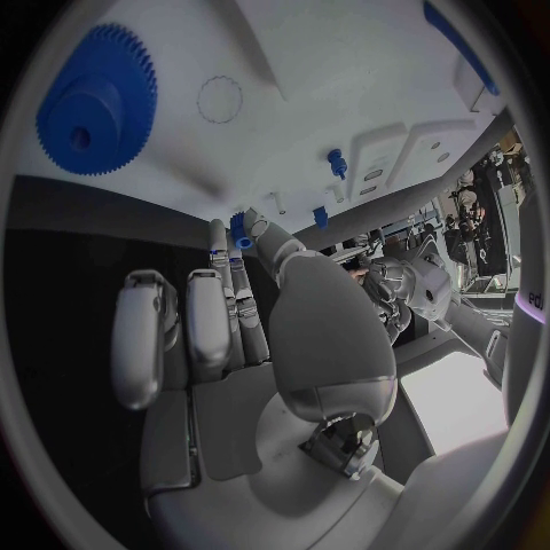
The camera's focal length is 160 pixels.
**Let me know whether pixel 335,156 is farther from the camera than 25 cm. True or false?**
false

**Checking: how far is pixel 355,173 from my camera right now in cm?**
Maybe 13.3 cm.

**How far is pixel 202,198 from me, looking through this camera in cm?**
Close to 12.0 cm.

